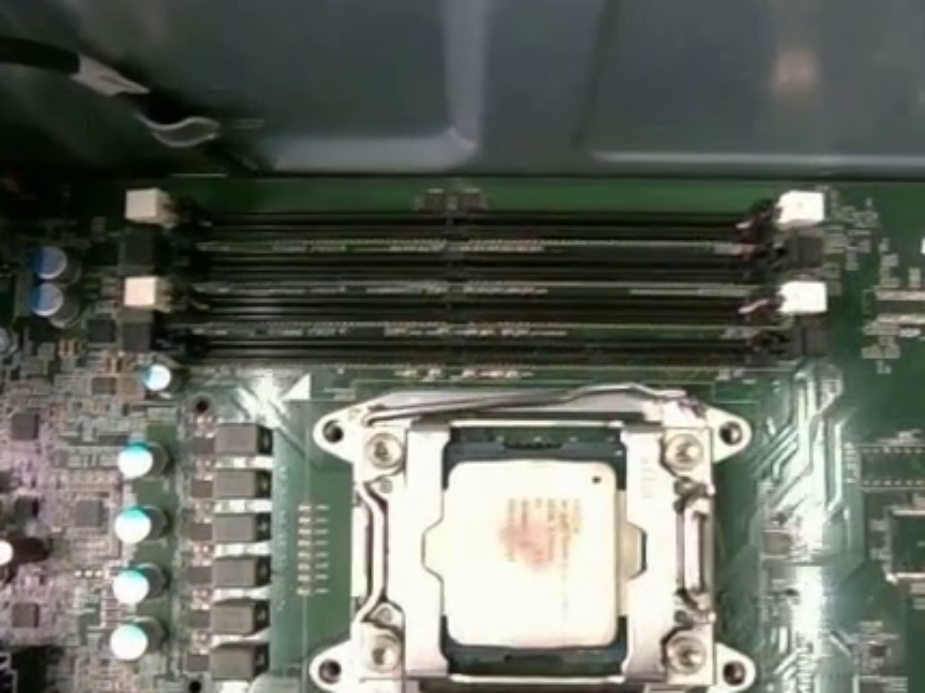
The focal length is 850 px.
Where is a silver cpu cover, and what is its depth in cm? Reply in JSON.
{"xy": [537, 558], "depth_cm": 19.2}
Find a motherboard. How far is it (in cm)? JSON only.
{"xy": [342, 473], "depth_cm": 20.2}
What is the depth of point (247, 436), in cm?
19.6
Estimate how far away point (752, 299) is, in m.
0.20
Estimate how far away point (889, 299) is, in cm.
20.5
